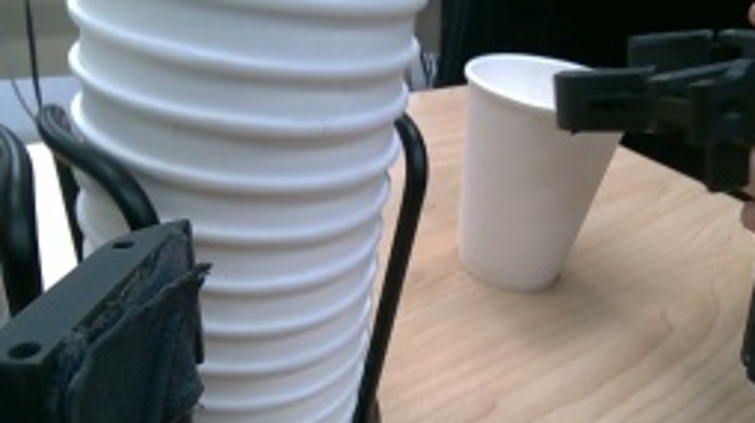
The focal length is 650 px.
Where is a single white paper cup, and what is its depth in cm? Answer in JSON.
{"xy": [528, 167], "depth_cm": 31.0}
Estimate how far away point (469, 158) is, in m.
0.334
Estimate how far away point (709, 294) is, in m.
0.380
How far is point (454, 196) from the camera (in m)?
0.447
